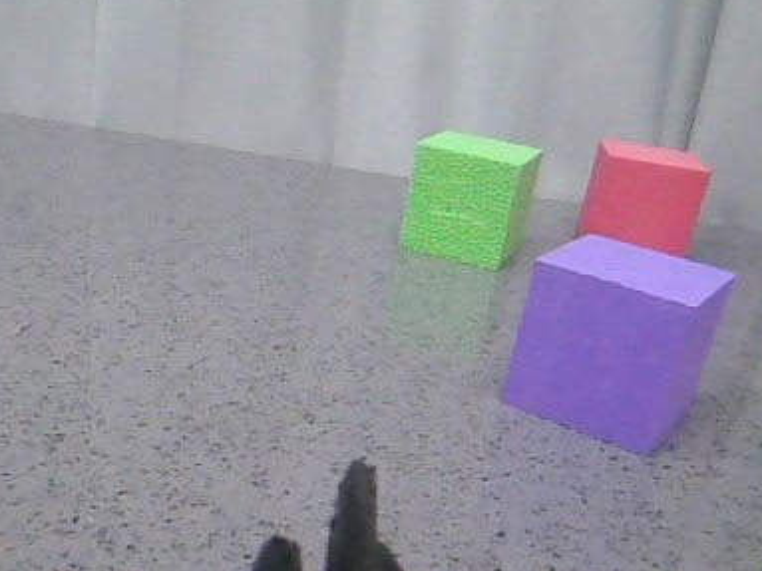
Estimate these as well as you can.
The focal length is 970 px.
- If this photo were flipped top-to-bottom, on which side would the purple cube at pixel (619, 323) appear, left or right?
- Right
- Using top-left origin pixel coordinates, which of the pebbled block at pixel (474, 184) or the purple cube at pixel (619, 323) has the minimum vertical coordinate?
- The pebbled block
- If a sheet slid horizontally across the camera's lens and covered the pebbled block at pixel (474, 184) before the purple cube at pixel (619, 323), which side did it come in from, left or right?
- Left
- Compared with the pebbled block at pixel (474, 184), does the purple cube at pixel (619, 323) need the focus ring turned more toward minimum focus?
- Yes
